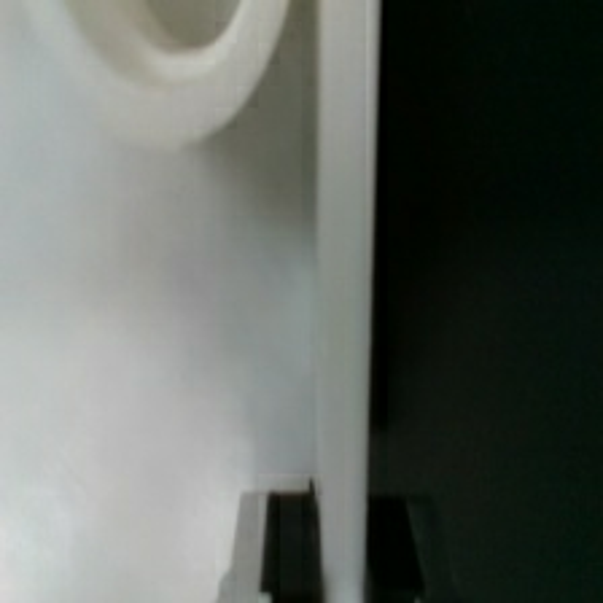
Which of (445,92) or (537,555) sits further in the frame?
(537,555)

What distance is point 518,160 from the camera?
0.091 meters

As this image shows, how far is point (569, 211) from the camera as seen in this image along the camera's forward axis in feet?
0.307

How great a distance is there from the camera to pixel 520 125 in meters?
0.090

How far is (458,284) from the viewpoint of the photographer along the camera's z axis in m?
0.097

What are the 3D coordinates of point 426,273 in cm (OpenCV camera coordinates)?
(2.7, -0.3, 9.6)

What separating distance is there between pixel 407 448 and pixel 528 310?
0.108ft

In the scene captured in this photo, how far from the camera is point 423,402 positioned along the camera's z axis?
0.335 ft

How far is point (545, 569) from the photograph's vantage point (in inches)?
4.44

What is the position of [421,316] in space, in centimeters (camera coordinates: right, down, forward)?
(2.7, 0.3, 9.8)

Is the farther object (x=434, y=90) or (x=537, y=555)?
(x=537, y=555)

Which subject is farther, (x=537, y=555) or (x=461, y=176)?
(x=537, y=555)

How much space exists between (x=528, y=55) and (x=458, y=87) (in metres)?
0.014

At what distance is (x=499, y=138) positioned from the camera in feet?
0.297

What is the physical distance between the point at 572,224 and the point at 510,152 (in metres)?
0.018

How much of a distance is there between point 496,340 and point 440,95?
0.035 meters

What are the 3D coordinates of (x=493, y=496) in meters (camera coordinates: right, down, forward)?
(0.047, 0.028, 0.108)

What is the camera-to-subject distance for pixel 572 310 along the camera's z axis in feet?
0.323

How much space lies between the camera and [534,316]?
99 mm
